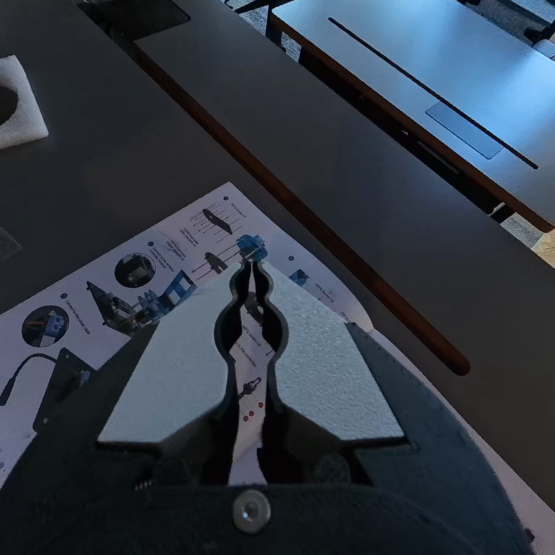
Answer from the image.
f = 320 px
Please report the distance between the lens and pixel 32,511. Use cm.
4.9 cm.
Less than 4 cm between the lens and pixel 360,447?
Nope.
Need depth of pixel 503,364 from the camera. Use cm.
29.6 cm.
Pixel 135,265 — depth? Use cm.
27.7 cm.
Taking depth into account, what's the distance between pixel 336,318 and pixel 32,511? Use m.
0.082 m.
